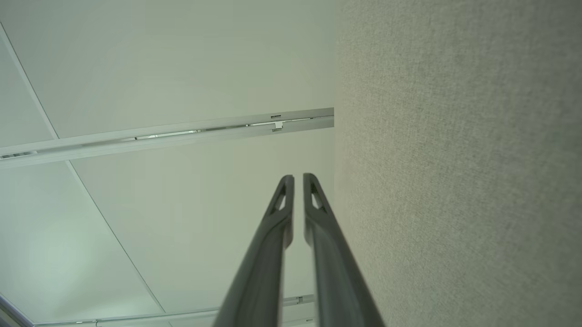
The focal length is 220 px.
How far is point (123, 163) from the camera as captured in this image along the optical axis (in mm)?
598

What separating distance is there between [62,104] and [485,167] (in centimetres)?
79.1

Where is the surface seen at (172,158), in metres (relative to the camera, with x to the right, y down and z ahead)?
(-0.322, -0.012, 0.597)

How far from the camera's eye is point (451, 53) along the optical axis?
0.371 ft

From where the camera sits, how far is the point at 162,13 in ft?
1.496

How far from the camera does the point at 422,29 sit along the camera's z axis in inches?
5.02

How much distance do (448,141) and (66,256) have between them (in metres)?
1.069

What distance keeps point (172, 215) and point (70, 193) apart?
0.316m

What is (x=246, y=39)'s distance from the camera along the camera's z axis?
0.488 meters

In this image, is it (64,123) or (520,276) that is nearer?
(520,276)

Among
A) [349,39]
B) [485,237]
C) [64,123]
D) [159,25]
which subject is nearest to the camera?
[485,237]

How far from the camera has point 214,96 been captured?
539mm

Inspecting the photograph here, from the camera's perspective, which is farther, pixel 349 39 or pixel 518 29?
pixel 349 39

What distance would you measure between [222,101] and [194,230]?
41.2 cm

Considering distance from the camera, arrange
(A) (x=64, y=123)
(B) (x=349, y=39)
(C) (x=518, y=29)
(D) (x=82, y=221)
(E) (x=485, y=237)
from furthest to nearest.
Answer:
(D) (x=82, y=221) > (A) (x=64, y=123) > (B) (x=349, y=39) > (E) (x=485, y=237) > (C) (x=518, y=29)

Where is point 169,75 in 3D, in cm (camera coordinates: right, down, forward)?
(-28.1, -20.1, 50.5)

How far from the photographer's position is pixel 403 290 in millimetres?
192

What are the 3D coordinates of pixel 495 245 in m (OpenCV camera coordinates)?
(0.103, 0.042, 0.109)

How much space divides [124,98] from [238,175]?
13.00 inches

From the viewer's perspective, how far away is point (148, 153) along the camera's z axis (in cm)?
59.1

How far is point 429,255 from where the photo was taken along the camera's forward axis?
0.504ft

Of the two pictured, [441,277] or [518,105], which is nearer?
[518,105]

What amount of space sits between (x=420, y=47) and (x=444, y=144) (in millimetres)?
60
